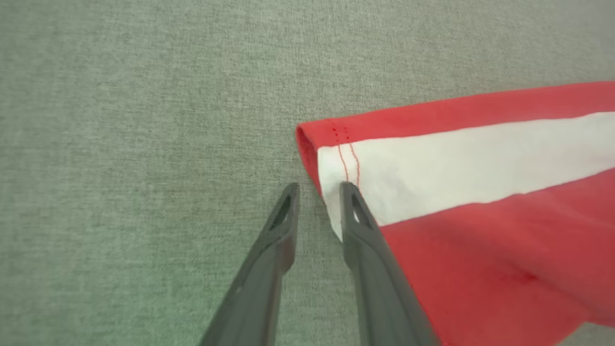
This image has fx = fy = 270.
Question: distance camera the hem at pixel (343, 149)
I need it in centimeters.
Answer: 11.7 cm

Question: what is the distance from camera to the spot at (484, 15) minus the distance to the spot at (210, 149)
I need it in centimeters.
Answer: 6.1 cm

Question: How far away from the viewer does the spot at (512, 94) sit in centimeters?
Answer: 15.1 cm

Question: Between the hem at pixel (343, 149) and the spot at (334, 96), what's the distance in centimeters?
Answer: 3.0 cm

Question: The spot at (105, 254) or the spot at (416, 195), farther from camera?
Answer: The spot at (416, 195)

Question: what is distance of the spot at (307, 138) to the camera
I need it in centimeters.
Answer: 11.9 cm

